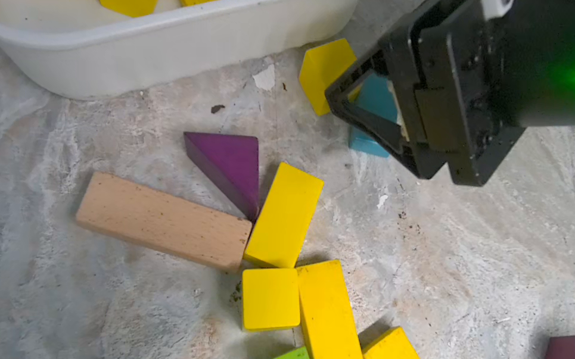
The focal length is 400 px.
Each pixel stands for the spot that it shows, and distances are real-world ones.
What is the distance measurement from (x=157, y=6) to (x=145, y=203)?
0.133 meters

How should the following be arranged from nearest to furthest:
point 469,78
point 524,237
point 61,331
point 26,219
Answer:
point 469,78 < point 61,331 < point 26,219 < point 524,237

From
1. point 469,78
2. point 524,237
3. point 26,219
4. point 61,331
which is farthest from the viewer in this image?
point 524,237

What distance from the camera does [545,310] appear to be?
26.2cm

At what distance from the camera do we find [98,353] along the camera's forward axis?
218 millimetres

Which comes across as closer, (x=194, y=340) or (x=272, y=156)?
(x=194, y=340)

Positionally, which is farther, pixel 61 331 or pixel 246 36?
pixel 246 36

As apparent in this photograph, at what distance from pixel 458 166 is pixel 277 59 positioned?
0.173 metres

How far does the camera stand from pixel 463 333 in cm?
24.7

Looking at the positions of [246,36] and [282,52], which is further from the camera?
[282,52]

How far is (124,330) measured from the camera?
224 mm

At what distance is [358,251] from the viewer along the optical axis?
0.259 meters

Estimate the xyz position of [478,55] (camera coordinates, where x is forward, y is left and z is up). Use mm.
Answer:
(155, -73, 44)

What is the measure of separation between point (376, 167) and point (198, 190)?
0.395 feet

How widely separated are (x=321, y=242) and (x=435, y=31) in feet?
0.473

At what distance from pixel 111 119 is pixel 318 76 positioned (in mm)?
129

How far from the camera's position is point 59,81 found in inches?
9.41

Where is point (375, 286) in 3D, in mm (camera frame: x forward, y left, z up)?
(252, -58, -66)

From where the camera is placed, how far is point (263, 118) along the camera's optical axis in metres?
0.285

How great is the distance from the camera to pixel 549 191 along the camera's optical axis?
30.0cm

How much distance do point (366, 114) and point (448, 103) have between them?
2.98 inches

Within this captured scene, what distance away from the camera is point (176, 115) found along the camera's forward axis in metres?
0.277

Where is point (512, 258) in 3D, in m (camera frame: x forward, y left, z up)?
(0.273, -0.165, -0.054)
